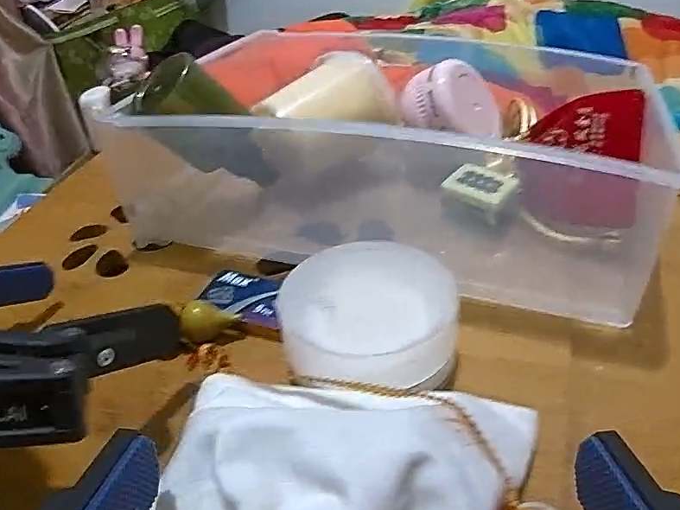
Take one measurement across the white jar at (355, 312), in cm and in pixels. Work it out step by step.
Physical size ~ 6.2 cm
Edge pixels: (275, 307), (458, 319)
Size in pixels = sqrt((458 - 275)**2 + (319 - 307)**2) = 183 px
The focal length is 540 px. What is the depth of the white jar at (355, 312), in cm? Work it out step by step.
Depth = focal length * physical size / size in pixels = 540 * 6.2 / 183 = 18.3 cm
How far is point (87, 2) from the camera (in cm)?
149.6
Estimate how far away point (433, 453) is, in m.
0.113
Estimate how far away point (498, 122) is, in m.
0.297
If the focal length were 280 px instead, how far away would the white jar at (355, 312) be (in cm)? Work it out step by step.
Depth = focal length * physical size / size in pixels = 280 * 6.2 / 183 = 9.5 cm
